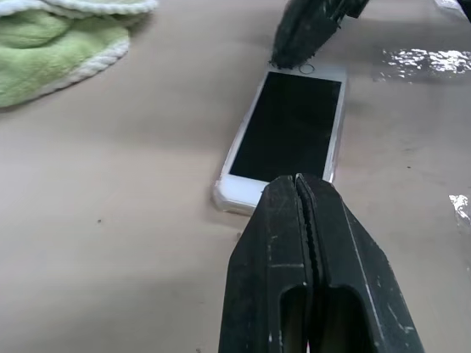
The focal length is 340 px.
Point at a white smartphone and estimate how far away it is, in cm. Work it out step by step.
Pixel: (289, 132)
Edge pixels: (237, 131), (338, 148)
Apparent span = sqrt((338 - 237)^2 + (148 - 131)^2) = 102 px
True span: about 6.2 cm
Distance = focal length * true span / apparent span = 340 * 6.2 / 102 = 20.7 cm
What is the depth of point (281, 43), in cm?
22.9
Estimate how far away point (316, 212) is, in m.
0.07
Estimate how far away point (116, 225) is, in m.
0.18
